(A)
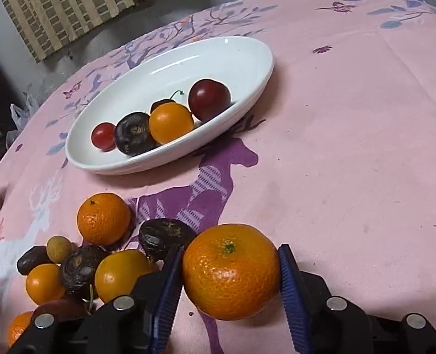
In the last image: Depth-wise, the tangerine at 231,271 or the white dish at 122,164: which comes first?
The tangerine.
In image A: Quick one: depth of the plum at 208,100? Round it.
Looks like 9 in.
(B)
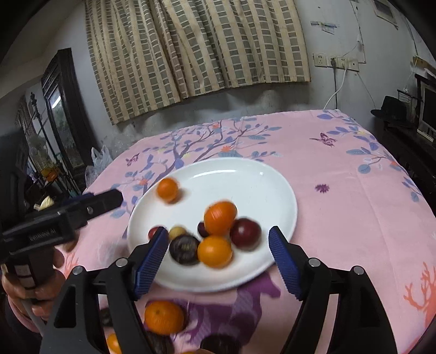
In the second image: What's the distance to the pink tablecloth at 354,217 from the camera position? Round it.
Looks like 7 in.
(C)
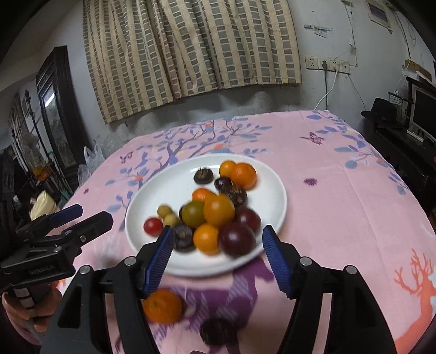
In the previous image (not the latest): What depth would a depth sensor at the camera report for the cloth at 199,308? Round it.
Roughly 6 in from the viewpoint.
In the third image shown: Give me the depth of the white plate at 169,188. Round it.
Roughly 13 in from the viewpoint.
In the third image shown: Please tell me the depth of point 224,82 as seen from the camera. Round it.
Close to 33 in.
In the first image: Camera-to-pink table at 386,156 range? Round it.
6 in.
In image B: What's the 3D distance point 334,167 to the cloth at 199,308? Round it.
About 13 in apart.
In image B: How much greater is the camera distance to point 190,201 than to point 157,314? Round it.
Estimated 7 in.
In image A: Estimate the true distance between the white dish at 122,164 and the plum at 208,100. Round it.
approx 4 in
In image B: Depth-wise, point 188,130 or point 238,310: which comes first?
That's point 238,310.
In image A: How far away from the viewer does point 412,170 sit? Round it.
Estimated at 6 in.
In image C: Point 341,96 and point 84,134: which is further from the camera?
The farther one is point 84,134.
